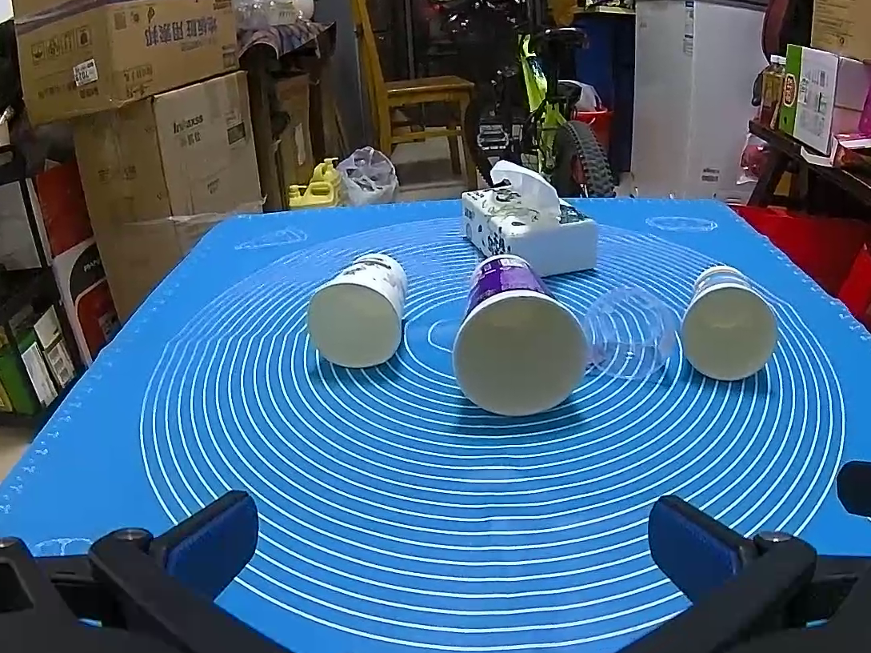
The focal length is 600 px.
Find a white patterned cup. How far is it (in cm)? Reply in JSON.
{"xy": [358, 311], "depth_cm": 40.2}
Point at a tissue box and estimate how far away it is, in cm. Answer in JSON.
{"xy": [531, 228], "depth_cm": 51.3}
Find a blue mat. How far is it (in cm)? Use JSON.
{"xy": [456, 495], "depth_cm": 31.6}
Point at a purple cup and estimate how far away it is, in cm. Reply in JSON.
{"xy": [513, 337], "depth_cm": 34.7}
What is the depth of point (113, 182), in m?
1.03
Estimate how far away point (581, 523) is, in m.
0.29
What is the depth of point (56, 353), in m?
1.08
